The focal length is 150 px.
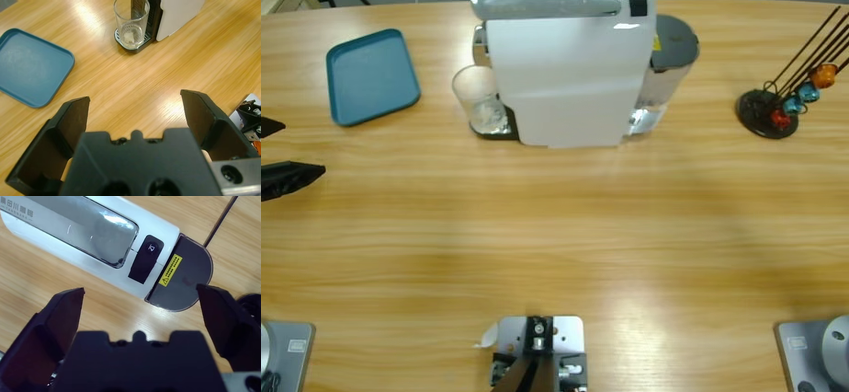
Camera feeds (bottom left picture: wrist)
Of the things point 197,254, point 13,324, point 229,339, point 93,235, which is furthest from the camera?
point 13,324

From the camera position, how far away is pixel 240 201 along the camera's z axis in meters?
0.319

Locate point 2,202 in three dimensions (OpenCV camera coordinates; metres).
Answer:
(-0.134, -0.096, 0.155)

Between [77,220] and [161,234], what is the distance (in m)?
0.087

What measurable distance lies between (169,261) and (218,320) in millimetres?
129

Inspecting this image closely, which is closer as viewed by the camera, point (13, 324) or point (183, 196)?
point (183, 196)

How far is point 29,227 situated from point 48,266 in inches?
9.87

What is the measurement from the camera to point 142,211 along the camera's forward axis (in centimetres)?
16.0

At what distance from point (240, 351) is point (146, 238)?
0.399 feet

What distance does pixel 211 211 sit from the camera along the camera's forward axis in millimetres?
331

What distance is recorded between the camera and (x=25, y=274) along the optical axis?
1.329 feet

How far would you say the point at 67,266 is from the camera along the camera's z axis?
0.390m

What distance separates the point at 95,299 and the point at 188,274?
0.875ft

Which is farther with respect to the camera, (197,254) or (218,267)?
(218,267)

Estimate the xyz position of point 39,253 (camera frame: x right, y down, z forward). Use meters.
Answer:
(-0.233, -0.105, 0.391)

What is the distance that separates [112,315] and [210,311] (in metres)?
0.325

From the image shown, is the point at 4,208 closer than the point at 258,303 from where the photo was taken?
Yes

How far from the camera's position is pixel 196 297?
0.673 ft

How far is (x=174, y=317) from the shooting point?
38.5 cm

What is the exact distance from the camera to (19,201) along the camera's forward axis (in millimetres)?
152

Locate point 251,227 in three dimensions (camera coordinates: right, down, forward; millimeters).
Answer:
(286, -157, 326)

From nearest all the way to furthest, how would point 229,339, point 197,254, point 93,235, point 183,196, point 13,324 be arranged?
point 229,339
point 93,235
point 197,254
point 183,196
point 13,324

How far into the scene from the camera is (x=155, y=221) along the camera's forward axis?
0.157 m
